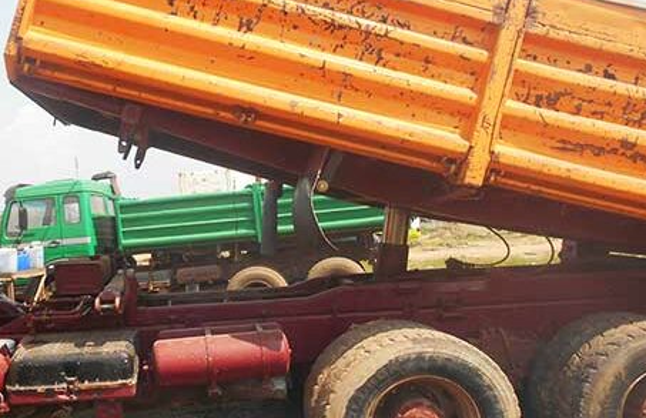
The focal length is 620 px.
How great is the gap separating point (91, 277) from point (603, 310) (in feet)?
11.3

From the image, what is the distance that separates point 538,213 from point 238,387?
2270mm

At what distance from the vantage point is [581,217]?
442cm

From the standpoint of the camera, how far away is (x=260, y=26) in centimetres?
328

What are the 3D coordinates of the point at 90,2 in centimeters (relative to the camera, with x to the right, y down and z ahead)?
(-119, -106, 308)

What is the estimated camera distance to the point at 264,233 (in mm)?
5464

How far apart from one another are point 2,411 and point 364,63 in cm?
277

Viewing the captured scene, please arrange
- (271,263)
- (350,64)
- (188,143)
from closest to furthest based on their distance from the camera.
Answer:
1. (350,64)
2. (188,143)
3. (271,263)

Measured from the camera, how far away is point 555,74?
143 inches

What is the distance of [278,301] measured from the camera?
4113mm

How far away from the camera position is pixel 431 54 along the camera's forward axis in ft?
11.5

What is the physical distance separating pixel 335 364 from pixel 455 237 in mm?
23296

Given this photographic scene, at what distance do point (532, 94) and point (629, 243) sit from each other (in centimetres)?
161

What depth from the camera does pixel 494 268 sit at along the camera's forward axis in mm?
4702

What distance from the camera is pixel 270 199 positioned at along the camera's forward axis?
16.0 ft

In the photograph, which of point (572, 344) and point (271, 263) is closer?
point (572, 344)

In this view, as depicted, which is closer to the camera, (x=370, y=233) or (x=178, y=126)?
(x=178, y=126)

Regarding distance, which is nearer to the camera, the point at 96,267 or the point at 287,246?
the point at 96,267

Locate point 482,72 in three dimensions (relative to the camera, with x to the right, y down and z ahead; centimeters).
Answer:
(87, -76, 357)

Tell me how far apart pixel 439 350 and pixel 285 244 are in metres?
7.49

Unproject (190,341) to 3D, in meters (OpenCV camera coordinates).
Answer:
(-0.79, 0.79, 3.64)

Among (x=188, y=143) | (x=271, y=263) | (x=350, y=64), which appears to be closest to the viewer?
(x=350, y=64)

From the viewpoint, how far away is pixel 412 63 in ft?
11.4
